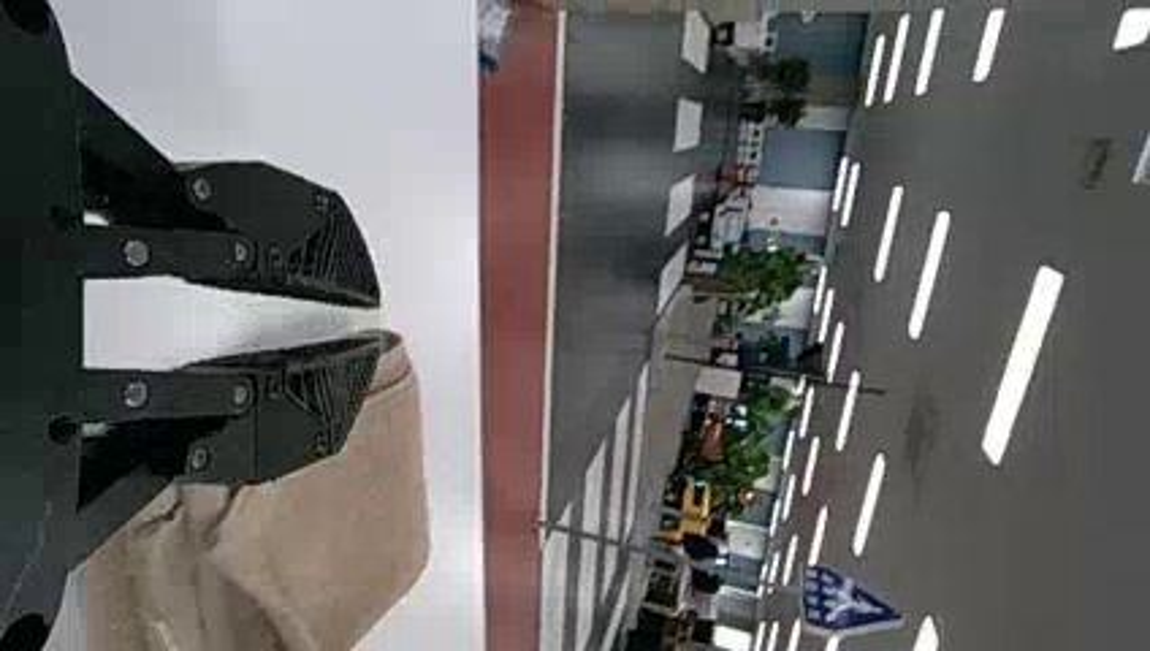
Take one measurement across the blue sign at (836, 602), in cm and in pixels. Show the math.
Real span ≈ 45.2 cm
Endpoints: (804, 602), (888, 602)
Span in the image = 888 − 804 = 84 px
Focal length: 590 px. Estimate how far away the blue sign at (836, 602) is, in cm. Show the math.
Distance from the camera = focal length × real span / span in the image = 590 × 45.2 / 84 = 317.5 cm
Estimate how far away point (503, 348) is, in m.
2.809
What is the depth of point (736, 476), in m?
10.753
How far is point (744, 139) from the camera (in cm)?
1376.8
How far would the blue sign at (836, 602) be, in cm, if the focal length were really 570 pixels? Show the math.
Distance from the camera = focal length × real span / span in the image = 570 × 45.2 / 84 = 306.7 cm
